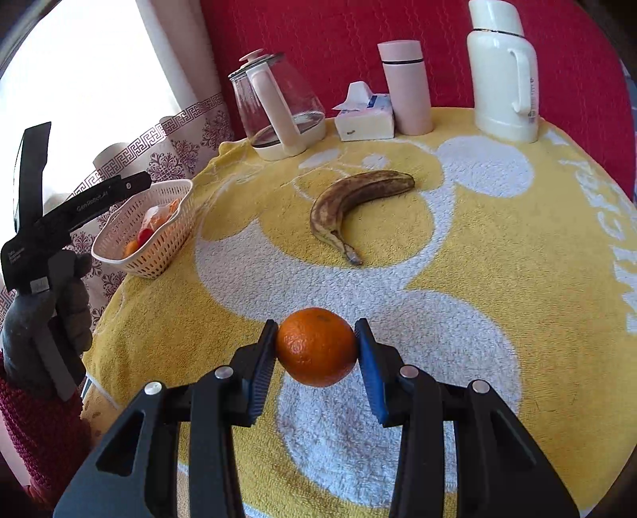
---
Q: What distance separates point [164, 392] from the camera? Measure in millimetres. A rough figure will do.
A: 62 millimeters.
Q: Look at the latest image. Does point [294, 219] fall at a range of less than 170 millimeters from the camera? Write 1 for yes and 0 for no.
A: 0
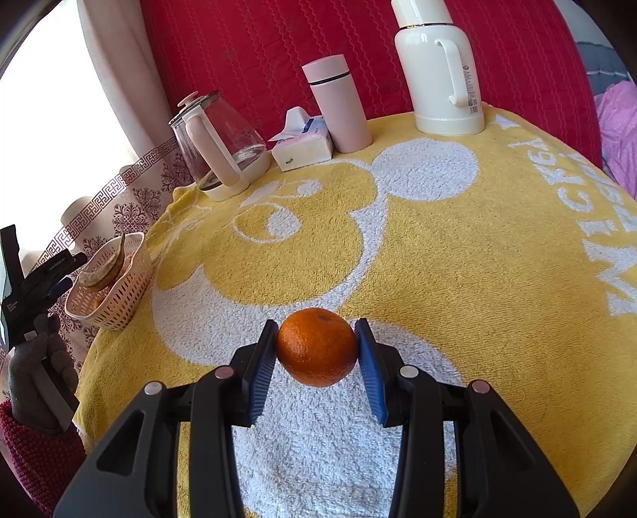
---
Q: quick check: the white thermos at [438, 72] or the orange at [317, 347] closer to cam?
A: The orange is nearer.
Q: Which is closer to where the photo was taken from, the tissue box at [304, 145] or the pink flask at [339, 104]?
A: It looks like the pink flask is nearer.
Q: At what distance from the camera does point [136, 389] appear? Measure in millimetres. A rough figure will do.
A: It's 172 millimeters away.
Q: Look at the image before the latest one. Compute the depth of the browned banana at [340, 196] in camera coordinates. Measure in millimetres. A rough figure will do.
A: Around 230 millimeters.
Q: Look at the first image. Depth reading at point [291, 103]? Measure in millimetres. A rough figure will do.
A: Looks like 355 millimeters.
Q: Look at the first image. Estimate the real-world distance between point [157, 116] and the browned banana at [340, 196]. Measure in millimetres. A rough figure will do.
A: The distance is about 693 millimeters.
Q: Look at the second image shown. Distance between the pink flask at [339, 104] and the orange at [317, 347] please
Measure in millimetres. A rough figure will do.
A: Just about 336 millimeters.
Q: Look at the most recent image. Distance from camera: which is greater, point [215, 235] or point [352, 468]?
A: Probably point [215, 235].
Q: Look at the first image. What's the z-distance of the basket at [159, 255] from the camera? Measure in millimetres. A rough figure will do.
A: Its depth is about 259 millimeters.
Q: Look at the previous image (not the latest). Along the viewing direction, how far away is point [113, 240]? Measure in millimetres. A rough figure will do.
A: The depth is 293 millimeters.
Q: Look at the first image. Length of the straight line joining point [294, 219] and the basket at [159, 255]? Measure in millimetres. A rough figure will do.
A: ~174 millimeters
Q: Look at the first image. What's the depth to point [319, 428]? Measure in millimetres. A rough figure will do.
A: Close to 119 millimeters.
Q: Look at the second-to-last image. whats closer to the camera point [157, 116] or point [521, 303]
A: That's point [521, 303].
